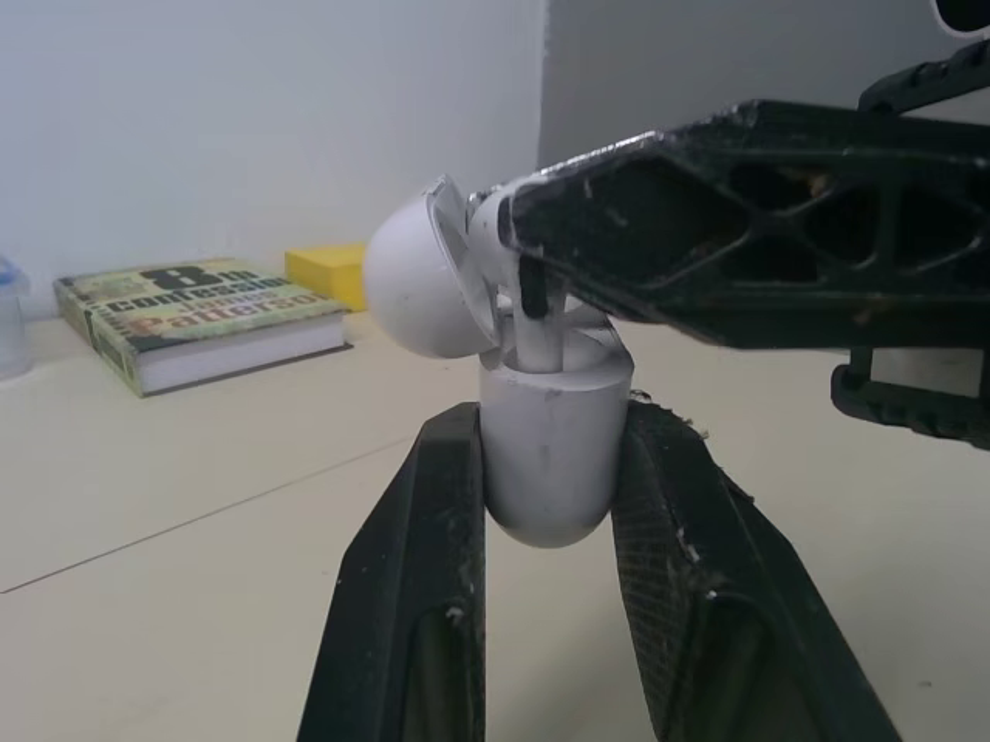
On screen, must the white earbud case at column 551, row 447 move down or up to reach the lid? -> up
Is the lid wider than a width of 2.9 centimetres? -> no
